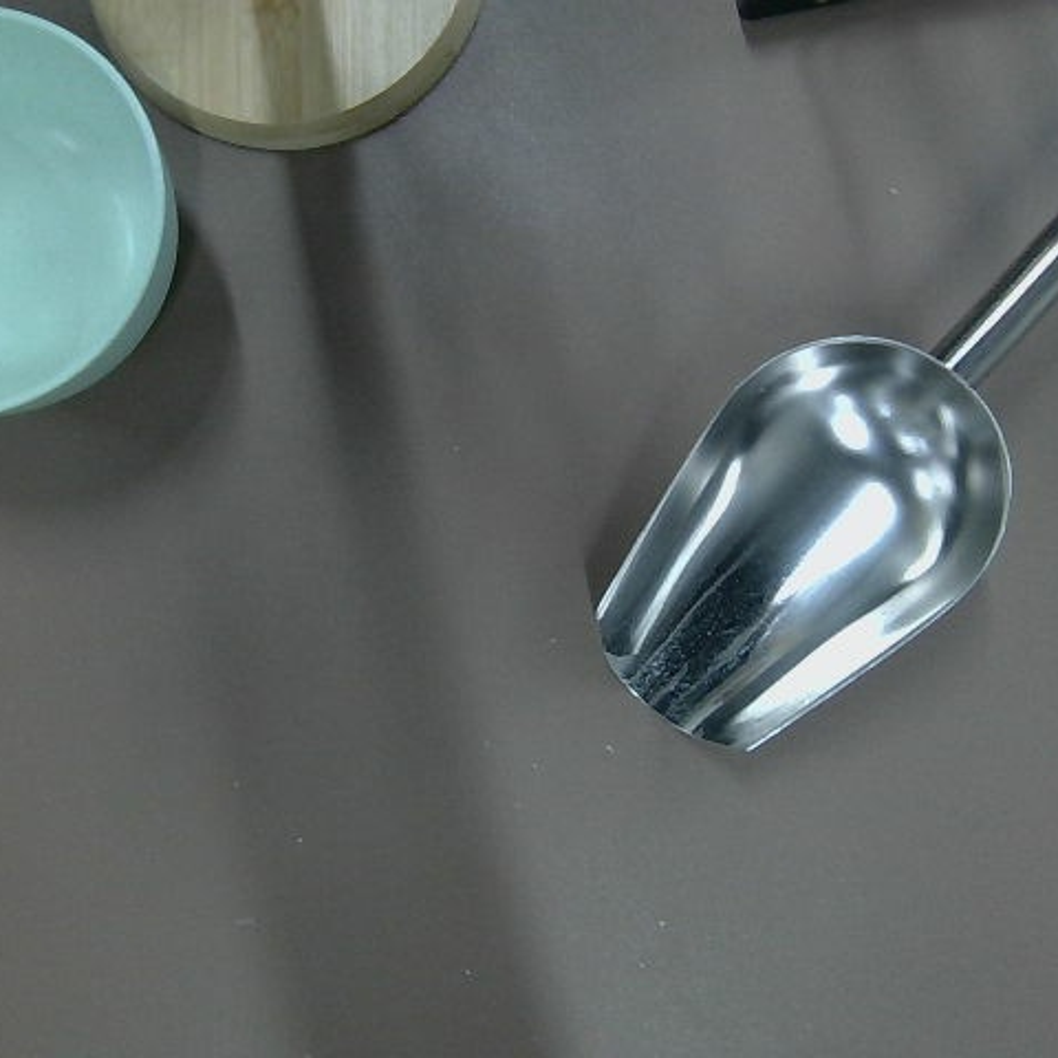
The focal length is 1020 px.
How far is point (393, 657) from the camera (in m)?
0.366
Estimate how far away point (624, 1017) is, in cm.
35.6
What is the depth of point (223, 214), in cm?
37.7
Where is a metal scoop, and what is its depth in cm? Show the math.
Location: (836, 512)
Endpoints: (839, 338), (997, 545)
Apparent size = √((997 - 839)² + (545 - 338)²) = 260 px
Actual size ≈ 8.2 cm
Distance from the camera = focal length × actual size / apparent size = 1020 × 8.2 / 260 = 32.2 cm
